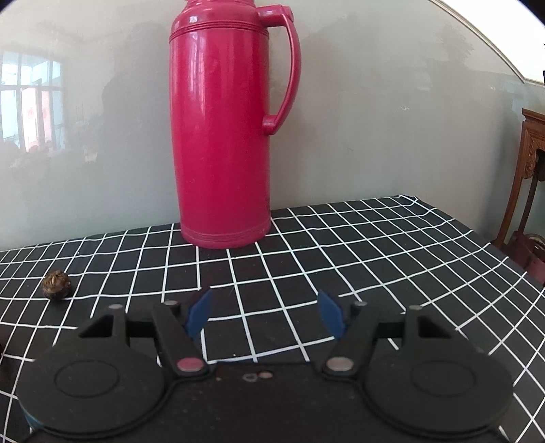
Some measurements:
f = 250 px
| depth order pixel column 414, row 311 vs pixel column 344, row 264 - farther | Pixel column 344, row 264. |
| true distance the tall pink thermos flask at column 221, row 126 to pixel column 414, row 311 | 267 mm. |
| pixel column 140, row 232 depth from viewpoint | 364 mm. |
